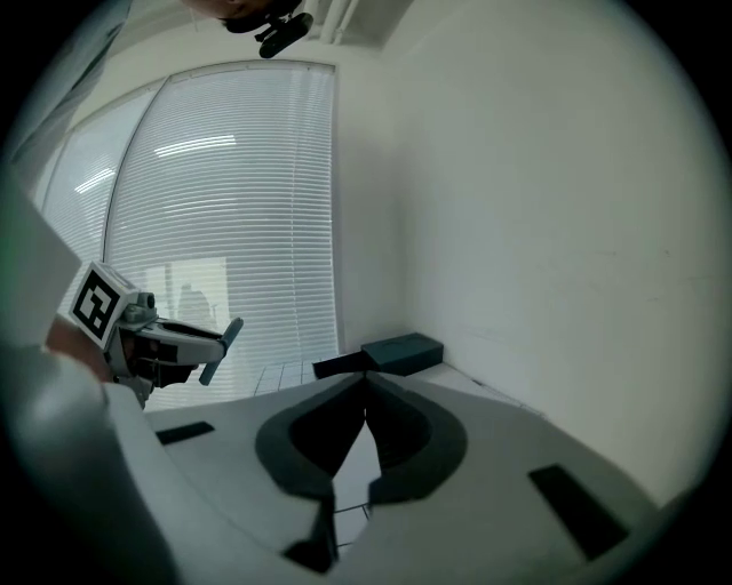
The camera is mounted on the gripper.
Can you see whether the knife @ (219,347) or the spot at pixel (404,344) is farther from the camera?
spot at pixel (404,344)
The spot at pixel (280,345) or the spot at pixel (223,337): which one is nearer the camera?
spot at pixel (223,337)
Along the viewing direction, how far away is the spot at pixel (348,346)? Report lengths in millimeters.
661
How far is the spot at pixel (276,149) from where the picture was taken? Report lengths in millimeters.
539
